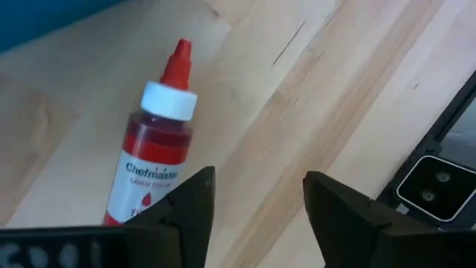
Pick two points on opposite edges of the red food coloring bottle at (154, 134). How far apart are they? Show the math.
Physical span ≈ 3.3 cm
Edges: (127, 127), (190, 143)
Apparent span = √((190 - 127)² + (143 - 127)²) = 65 px
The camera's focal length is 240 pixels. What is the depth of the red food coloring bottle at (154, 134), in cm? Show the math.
Depth = focal length × physical span / apparent span = 240 × 3.3 / 65 = 12.2 cm
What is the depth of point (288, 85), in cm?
16.6
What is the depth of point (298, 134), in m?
0.18
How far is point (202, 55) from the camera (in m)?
0.15
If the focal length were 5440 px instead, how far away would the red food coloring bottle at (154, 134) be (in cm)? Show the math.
Depth = focal length × physical span / apparent span = 5440 × 3.3 / 65 = 276.2 cm
